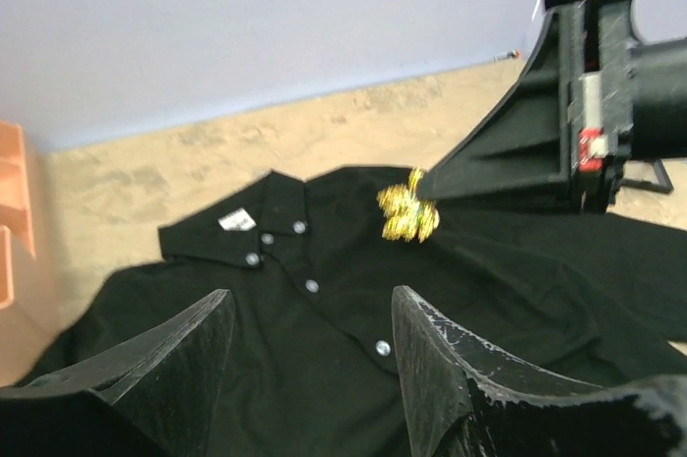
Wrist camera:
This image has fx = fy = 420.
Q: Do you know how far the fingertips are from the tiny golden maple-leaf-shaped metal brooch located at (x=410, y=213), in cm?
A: About 10.8cm.
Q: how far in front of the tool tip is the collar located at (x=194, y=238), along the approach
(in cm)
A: About 20.4cm.
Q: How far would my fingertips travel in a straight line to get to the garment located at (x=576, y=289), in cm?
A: About 34.4cm.
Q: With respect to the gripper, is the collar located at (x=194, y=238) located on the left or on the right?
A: Left.
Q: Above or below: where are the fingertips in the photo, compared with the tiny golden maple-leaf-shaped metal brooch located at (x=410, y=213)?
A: Below.
